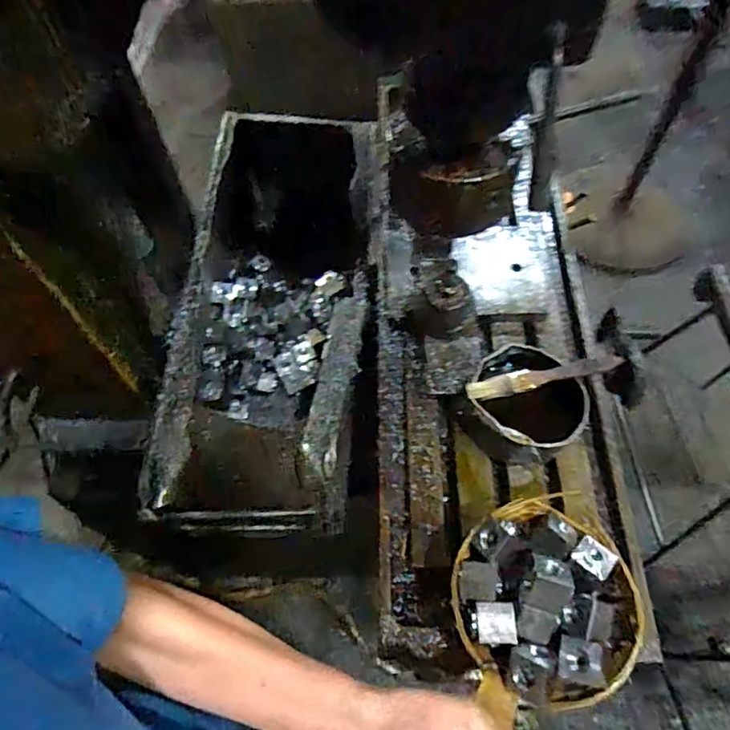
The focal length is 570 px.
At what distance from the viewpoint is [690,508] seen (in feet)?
4.636

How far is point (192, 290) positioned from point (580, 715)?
1234 millimetres

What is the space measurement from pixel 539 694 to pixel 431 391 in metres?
0.282

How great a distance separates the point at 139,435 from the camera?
768mm

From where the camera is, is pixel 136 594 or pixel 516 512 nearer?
pixel 136 594

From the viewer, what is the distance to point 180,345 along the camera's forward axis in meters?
0.623

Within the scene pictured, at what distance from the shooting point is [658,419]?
5.250 ft

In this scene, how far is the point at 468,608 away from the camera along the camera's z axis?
43.1 cm

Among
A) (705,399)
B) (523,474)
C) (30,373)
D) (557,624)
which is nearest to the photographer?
(557,624)

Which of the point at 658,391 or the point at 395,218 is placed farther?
the point at 658,391

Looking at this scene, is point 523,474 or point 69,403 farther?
point 69,403

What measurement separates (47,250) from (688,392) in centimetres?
158.3

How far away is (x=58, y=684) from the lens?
0.875 ft

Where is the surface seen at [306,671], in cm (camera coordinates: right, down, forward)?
(-3.9, 20.1, 37.3)

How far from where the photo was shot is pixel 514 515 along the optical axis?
471 millimetres

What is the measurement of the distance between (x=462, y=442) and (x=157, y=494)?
0.307 m

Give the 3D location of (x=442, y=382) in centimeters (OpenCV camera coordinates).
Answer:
(7.9, 1.8, 58.3)

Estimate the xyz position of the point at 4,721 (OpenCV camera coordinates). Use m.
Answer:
(-0.142, 0.140, 0.224)

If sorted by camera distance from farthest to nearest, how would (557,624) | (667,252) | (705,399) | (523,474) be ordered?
1. (667,252)
2. (705,399)
3. (523,474)
4. (557,624)

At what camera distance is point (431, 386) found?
0.584 metres

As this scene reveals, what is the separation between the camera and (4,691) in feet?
0.760

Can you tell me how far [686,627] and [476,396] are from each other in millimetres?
1110

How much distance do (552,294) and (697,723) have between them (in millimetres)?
1069
